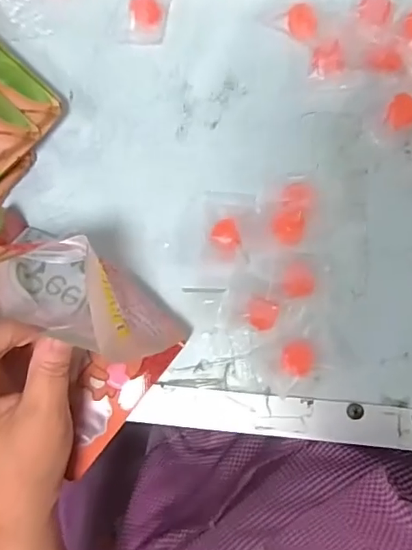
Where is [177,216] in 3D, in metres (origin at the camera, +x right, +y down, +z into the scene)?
(-0.019, -0.039, 0.337)

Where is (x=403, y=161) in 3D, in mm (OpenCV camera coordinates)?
(124, -71, 316)

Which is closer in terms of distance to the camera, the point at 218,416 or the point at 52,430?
the point at 52,430

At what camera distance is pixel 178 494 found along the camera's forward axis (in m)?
0.401

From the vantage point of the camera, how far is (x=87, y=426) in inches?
13.43

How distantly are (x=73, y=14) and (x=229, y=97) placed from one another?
0.417ft

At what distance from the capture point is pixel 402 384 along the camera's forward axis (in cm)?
31.4

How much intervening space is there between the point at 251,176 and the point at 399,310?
126 millimetres

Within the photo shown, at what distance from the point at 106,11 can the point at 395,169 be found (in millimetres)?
224

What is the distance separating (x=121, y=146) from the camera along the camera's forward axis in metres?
0.346

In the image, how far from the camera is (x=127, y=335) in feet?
0.942

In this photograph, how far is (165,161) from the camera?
34.1cm

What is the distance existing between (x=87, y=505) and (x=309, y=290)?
31.4 centimetres

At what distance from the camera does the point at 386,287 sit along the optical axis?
0.319 meters

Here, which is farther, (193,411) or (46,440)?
(193,411)

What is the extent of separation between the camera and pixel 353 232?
0.319 m

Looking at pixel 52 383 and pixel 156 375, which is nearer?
pixel 52 383

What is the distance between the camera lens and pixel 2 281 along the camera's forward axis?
0.314 meters

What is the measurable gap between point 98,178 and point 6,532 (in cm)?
22.0

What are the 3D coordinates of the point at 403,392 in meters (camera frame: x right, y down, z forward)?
(0.121, 0.072, 0.313)

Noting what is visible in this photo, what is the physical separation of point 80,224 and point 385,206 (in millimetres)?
201
